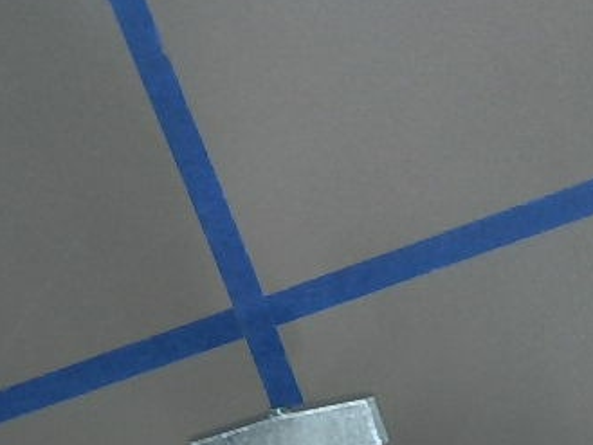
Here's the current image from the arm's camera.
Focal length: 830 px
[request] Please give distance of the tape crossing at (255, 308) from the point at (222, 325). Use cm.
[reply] 1cm.
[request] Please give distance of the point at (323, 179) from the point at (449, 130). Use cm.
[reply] 4cm.
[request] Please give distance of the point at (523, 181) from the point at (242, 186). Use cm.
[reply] 8cm.
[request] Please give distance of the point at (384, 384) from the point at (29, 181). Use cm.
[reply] 13cm.
